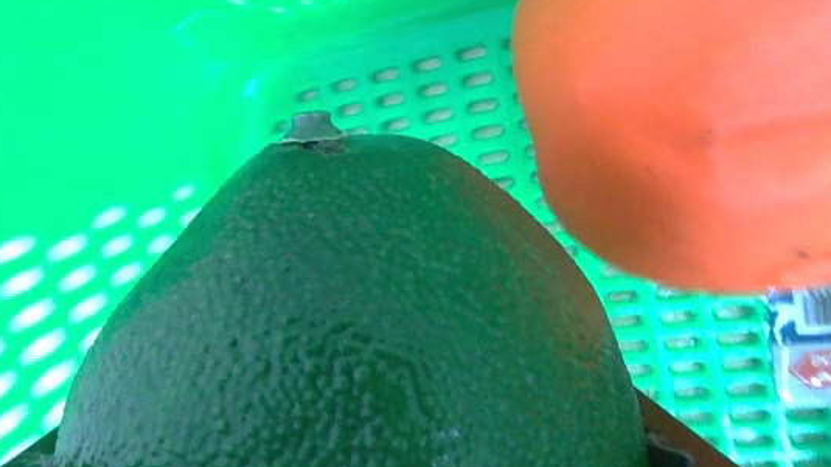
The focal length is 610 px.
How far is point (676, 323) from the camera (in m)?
0.148
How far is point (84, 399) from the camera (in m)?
0.071
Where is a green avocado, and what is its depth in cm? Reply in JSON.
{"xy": [364, 368], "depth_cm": 6.2}
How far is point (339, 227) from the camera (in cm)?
7.1
